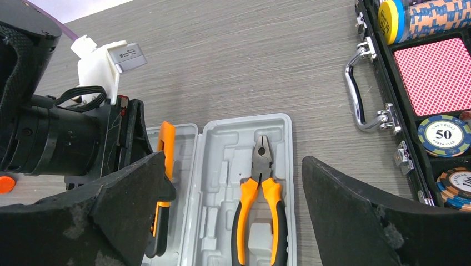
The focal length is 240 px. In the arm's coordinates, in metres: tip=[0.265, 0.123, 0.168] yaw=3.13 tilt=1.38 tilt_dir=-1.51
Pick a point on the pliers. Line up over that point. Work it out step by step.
Pliers: at (260, 178)
Where the gripper would land: (280, 202)
Gap right in the image ≈ -0.021 m
Gap up in the image ≈ 0.030 m
Image right, in the arm's axes = (cos(yaw), sin(yaw)) = (cos(3.13), sin(3.13)) = (-1.000, 0.012)
Image up, in the arm's axes = (-sin(yaw), cos(yaw)) = (-0.012, -1.000)
Move = gap right · image right + gap up · image up = -0.021 · (-1.000, 0.012) + 0.030 · (-0.012, -1.000) = (0.021, -0.030) m
Goal = tip + move = (0.265, 0.123) + (0.021, -0.030) = (0.286, 0.093) m
Length of the move = √(0.021² + (-0.030)²) = 0.037 m
Already lined up (within 0.02 m)? 0.037 ≥ 0.02, so no
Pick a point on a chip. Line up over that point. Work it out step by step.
Chip: at (444, 131)
Where the gripper would land: (280, 202)
Gap right in the image ≈ 0.162 m
Gap up in the image ≈ 0.052 m
Image right, in the arm's axes = (cos(yaw), sin(yaw)) = (cos(3.13), sin(3.13)) = (-1.000, 0.012)
Image up, in the arm's axes = (-sin(yaw), cos(yaw)) = (-0.012, -1.000)
Move = gap right · image right + gap up · image up = 0.162 · (-1.000, 0.012) + 0.052 · (-0.012, -1.000) = (-0.163, -0.050) m
Goal = tip + move = (0.265, 0.123) + (-0.163, -0.050) = (0.102, 0.073) m
Length of the move = √((-0.163)² + (-0.050)²) = 0.170 m
Already lined up (within 0.02 m)? 0.170 ≥ 0.02, so no
